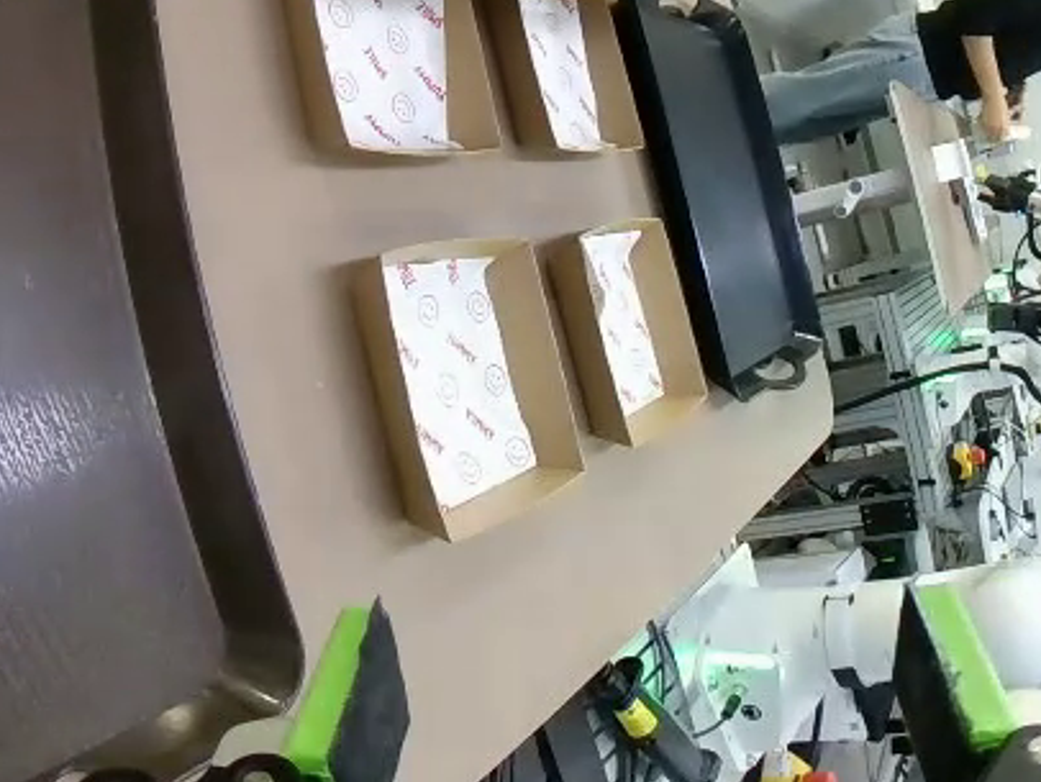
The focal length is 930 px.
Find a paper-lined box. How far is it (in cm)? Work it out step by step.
Pixel: (606, 349)
Endpoints: (601, 226), (656, 437)
Size in pixels = sqrt((656 - 601)^2 + (437 - 226)^2) = 218 px
Physical size ≈ 15.3 cm
Distance from the camera = focal length * physical size / size in pixels = 930 * 15.3 / 218 = 65.3 cm
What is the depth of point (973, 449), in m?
2.577
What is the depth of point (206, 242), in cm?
37.0
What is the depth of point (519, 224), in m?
0.584
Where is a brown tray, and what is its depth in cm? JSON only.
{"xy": [52, 575], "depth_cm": 27.2}
